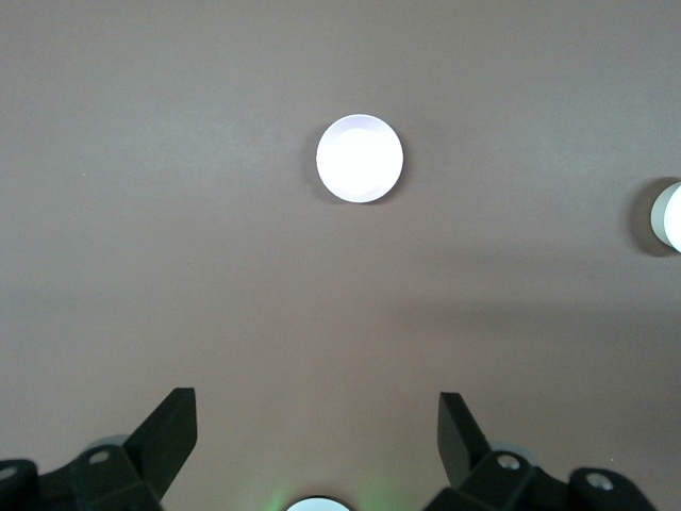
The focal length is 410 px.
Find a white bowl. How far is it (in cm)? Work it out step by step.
Position in the image: (360, 157)
Opposite edges: (359, 114), (359, 201)
Size in pixels = 201 − 114 = 87 px
Actual size ≈ 12.3 cm
Distance = focal length × actual size ÷ size in pixels = 410 × 12.3 ÷ 87 = 58.0 cm
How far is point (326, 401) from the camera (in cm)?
67.8
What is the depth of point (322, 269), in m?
0.644
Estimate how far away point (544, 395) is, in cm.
65.8
